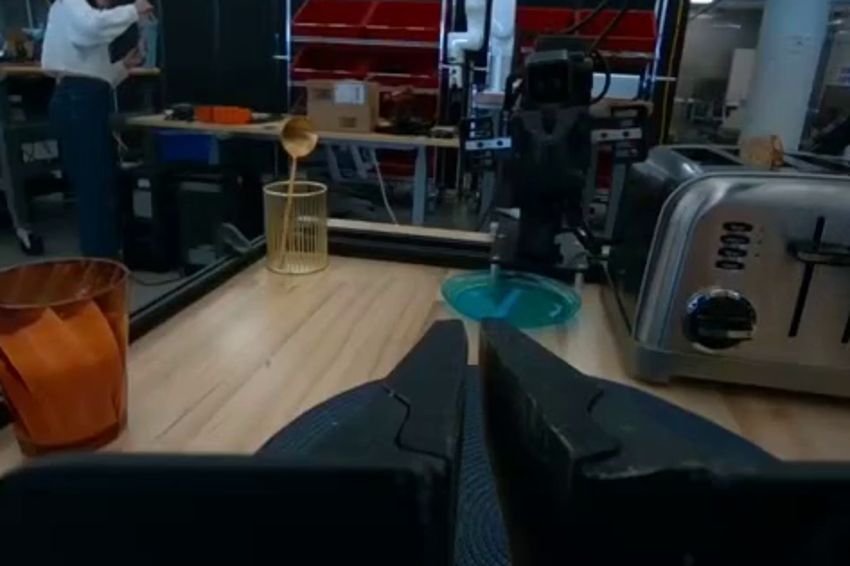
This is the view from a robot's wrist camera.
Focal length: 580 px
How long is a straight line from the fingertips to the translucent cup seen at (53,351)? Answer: 0.343 metres
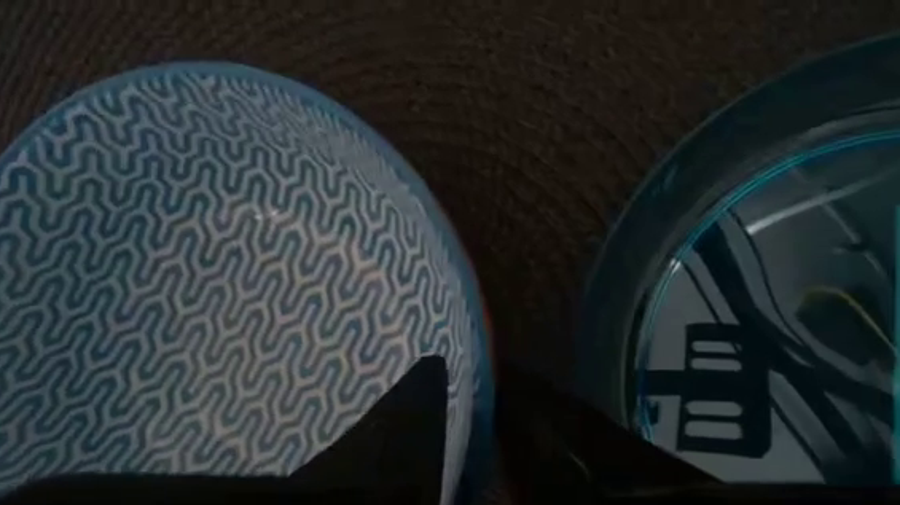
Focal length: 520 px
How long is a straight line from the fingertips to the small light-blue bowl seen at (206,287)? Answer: 0.072 metres
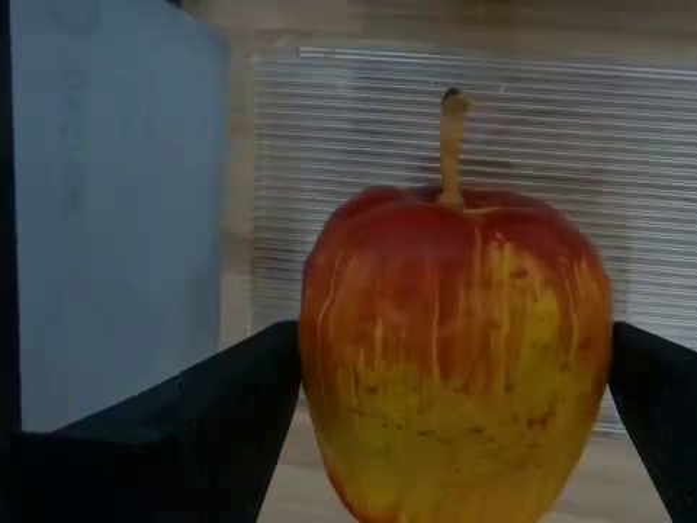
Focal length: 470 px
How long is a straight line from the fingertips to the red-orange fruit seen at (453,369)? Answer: 0.029 metres
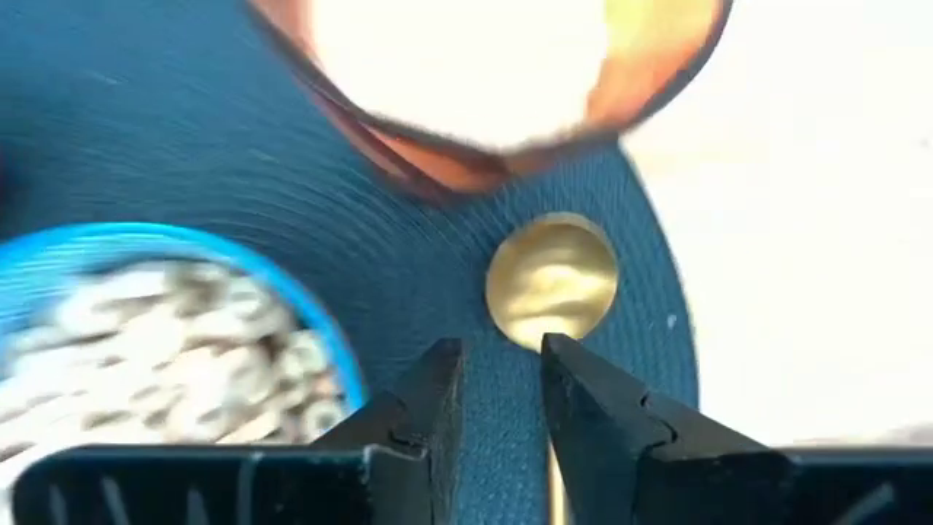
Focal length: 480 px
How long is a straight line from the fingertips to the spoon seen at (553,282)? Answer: 0.076 metres
